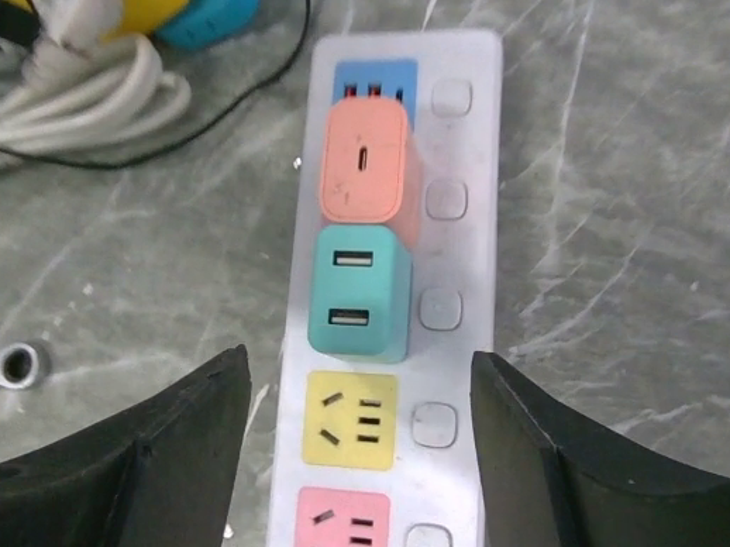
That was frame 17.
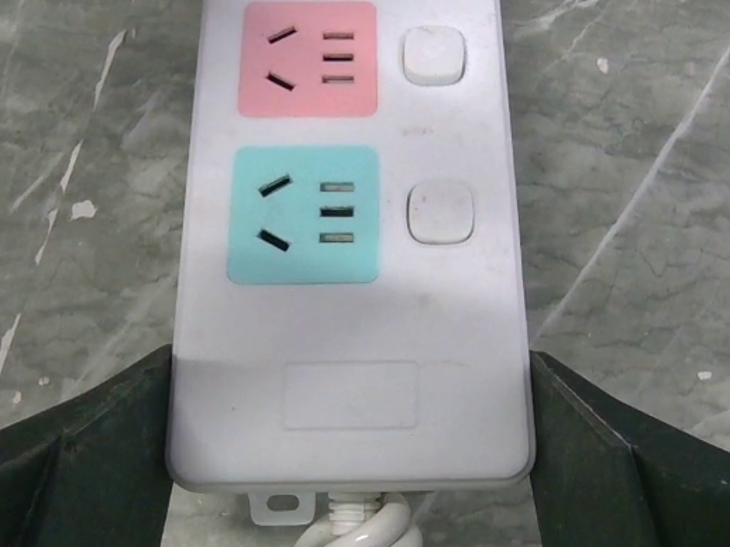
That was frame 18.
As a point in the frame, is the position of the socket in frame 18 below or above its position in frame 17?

Above

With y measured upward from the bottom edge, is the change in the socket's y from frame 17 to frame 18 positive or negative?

Positive

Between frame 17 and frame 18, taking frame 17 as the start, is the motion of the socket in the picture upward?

Yes

